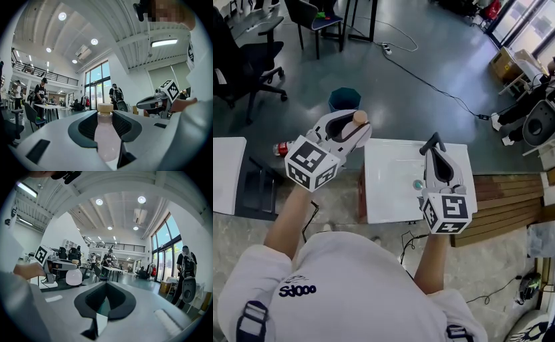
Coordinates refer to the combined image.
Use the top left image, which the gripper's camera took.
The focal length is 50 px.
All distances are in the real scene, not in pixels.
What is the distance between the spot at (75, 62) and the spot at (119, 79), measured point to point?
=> 473cm
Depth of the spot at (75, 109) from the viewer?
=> 422cm
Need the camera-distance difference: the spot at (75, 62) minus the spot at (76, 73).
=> -151cm
